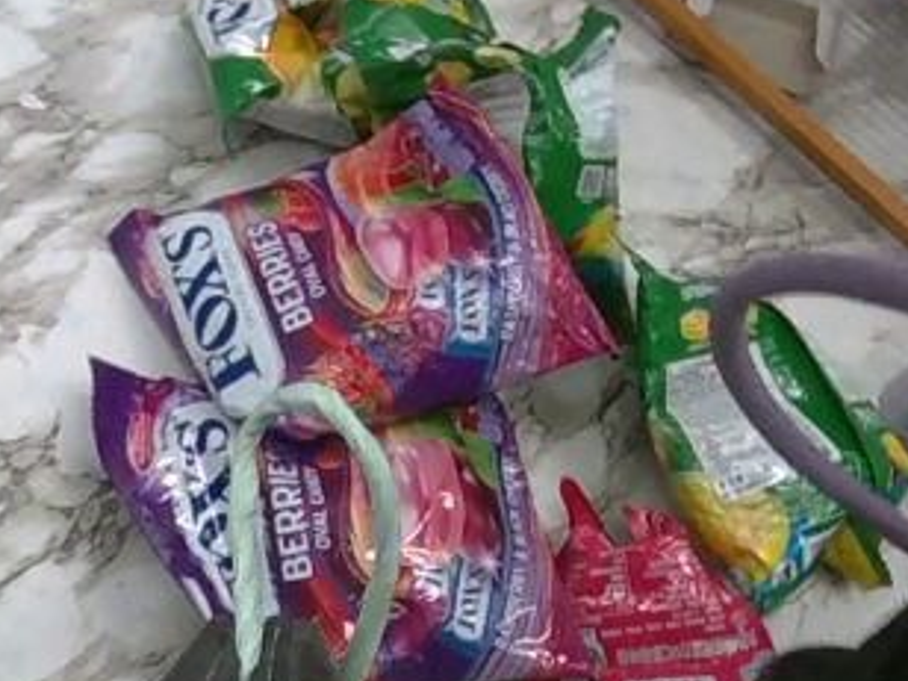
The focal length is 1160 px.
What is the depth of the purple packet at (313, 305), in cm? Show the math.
True size ≈ 13.5 cm
Endpoints: (190, 357), (541, 210)
Size in the image = √((541 - 190)² + (357 - 210)²) = 381 px
Distance = focal length × true size / size in the image = 1160 × 13.5 / 381 = 41.1 cm
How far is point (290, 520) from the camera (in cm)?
39.7
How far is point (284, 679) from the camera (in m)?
0.12
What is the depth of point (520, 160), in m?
0.44
